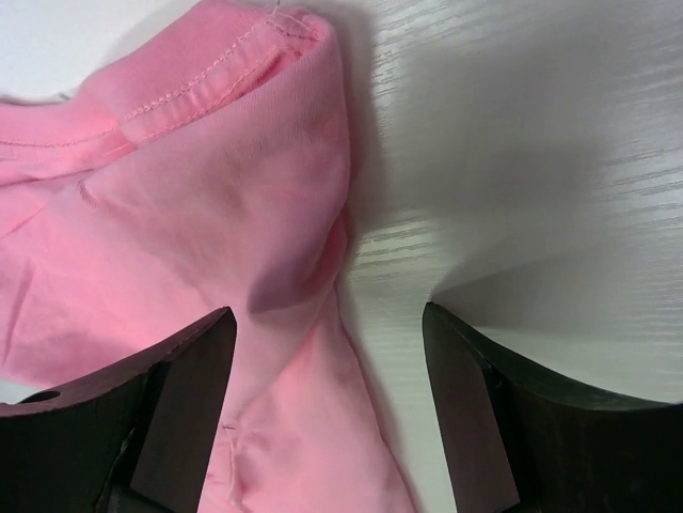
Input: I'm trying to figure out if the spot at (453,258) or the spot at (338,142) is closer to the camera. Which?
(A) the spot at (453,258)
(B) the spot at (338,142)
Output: (B) the spot at (338,142)
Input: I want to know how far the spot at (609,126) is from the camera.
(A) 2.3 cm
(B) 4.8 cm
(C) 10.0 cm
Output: (C) 10.0 cm
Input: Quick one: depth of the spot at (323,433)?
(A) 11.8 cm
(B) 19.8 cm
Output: (B) 19.8 cm
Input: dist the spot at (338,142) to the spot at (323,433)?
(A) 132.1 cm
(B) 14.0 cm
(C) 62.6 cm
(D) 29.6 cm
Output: (B) 14.0 cm
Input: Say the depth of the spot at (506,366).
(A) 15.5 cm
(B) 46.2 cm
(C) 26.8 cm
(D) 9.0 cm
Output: (D) 9.0 cm
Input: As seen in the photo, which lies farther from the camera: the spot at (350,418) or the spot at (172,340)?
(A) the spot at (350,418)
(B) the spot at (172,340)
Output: (A) the spot at (350,418)
